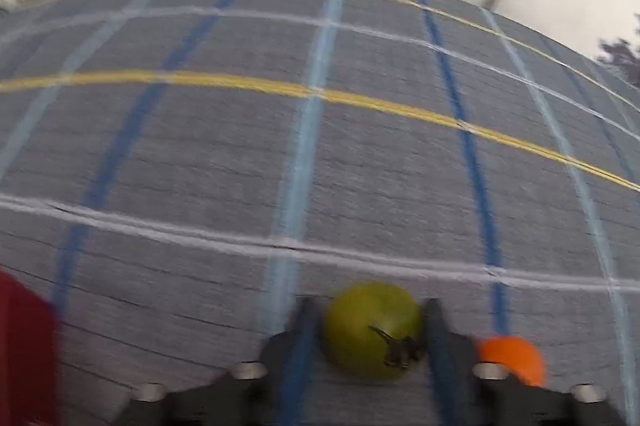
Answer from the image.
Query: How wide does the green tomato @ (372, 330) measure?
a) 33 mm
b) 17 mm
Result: a) 33 mm
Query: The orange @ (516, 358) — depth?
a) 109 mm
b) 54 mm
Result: a) 109 mm
